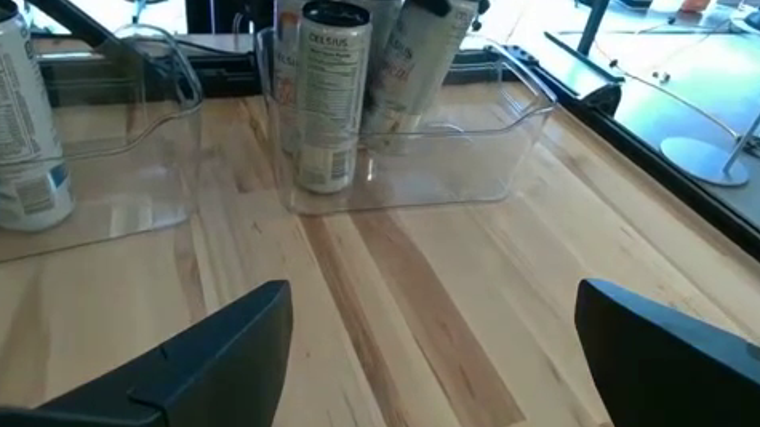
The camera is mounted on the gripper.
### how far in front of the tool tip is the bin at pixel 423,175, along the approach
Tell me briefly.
The bin at pixel 423,175: 37.2 centimeters.

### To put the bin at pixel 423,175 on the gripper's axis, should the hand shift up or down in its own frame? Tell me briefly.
Shift down.

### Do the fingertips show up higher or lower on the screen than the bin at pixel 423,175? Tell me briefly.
The fingertips are lower in the 2D image.

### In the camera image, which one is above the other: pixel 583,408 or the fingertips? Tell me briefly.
In the camera image, the fingertips are above pixel 583,408.

